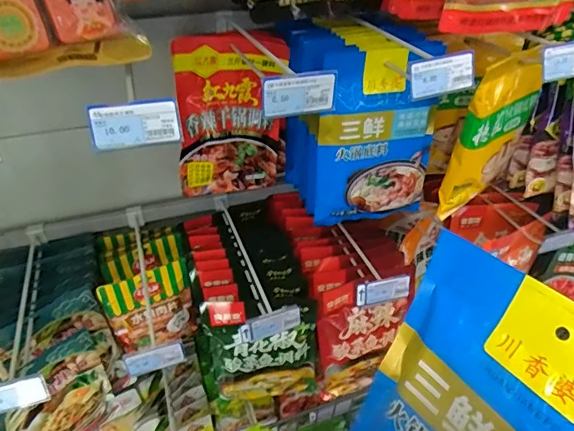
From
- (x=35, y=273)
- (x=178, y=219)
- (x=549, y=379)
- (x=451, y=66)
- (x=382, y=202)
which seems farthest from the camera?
(x=178, y=219)

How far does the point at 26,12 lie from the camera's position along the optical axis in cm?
38.6

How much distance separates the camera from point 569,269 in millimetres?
984

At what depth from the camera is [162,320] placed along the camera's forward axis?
2.852 ft

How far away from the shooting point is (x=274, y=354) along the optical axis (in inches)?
31.80

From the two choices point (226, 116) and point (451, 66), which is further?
point (226, 116)

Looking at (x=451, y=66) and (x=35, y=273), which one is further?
(x=35, y=273)

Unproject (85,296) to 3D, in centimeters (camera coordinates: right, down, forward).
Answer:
(-35.6, 14.3, 77.9)

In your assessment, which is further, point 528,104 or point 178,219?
point 178,219

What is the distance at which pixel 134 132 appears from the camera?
41.4 cm

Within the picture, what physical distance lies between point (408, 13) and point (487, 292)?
1.489ft

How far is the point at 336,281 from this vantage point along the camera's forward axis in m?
0.805

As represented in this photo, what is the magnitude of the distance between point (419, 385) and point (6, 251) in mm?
862

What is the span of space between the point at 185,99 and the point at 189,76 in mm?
36

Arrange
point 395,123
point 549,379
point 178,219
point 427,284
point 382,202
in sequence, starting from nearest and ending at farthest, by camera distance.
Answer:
point 549,379 < point 427,284 < point 395,123 < point 382,202 < point 178,219

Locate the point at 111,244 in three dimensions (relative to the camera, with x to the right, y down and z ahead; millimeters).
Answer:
(-348, 58, 875)

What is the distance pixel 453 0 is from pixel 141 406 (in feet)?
3.422

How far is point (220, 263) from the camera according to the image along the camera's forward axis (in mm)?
826

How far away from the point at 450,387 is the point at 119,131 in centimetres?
35.1

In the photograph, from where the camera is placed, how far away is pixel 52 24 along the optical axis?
415 millimetres

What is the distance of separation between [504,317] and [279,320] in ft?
1.386

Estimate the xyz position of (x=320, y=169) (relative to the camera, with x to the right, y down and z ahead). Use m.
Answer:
(0.051, -0.070, 0.670)

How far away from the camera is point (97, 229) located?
2.960 feet
